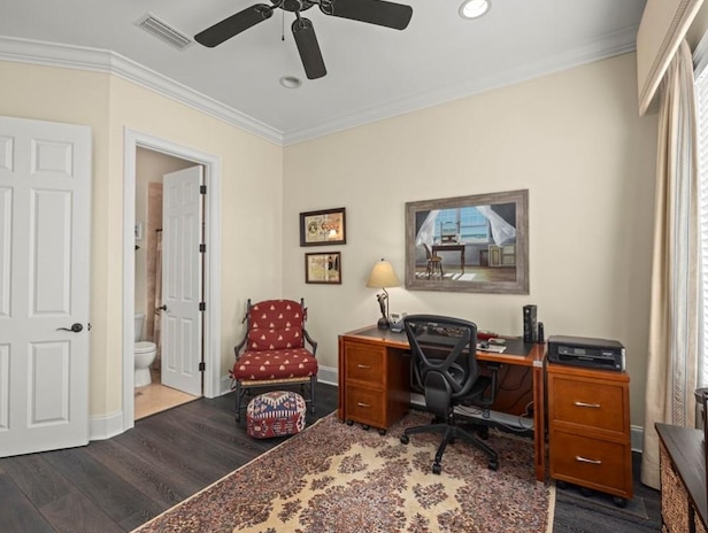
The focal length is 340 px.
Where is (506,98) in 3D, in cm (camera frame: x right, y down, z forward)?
(128, -142, 283)

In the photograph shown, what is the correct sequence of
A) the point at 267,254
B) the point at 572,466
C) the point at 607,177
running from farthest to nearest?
the point at 267,254 → the point at 607,177 → the point at 572,466

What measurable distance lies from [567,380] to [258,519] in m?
1.89

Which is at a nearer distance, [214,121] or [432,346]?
[432,346]

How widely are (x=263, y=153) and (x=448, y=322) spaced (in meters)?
3.04

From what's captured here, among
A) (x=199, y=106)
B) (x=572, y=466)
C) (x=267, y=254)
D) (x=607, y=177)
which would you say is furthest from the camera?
(x=267, y=254)

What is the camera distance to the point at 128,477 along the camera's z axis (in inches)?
83.9

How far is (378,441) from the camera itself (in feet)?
8.40

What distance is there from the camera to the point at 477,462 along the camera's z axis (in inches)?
89.3

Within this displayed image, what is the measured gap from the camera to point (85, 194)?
2.54m

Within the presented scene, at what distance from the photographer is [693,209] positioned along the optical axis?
1792 millimetres

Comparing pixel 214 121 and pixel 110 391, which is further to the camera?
pixel 214 121

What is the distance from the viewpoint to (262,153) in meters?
4.01

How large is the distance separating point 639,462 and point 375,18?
3208mm

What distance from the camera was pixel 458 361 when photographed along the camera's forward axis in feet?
7.42

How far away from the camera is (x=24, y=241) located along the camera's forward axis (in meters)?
2.38

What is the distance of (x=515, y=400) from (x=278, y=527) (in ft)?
6.53

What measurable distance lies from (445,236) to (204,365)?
2720 millimetres

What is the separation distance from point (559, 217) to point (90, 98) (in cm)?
375

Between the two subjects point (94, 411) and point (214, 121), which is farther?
point (214, 121)

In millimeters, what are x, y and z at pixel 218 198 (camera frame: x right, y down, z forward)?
(-1392, -706, 3486)

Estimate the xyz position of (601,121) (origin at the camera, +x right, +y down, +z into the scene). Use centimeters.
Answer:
(181, -106, 247)

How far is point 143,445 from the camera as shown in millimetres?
2518
